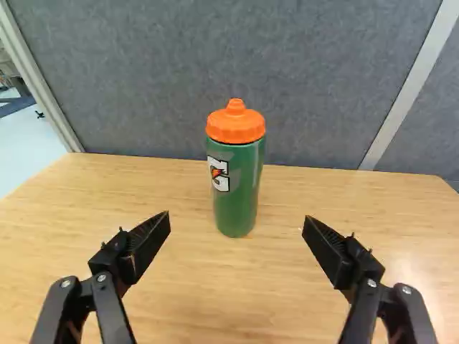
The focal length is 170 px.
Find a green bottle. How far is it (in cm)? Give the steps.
Location: (237, 187)
Edges: (209, 168), (262, 168)
Span in pixels = 262 - 209 = 53 px
Actual span: about 6.7 cm
Depth = focal length * actual span / span in pixels = 170 * 6.7 / 53 = 21.5 cm
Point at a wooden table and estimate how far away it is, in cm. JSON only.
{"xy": [237, 294], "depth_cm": 23.3}
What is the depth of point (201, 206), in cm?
35.2
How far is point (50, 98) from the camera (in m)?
0.409
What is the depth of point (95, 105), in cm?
42.9
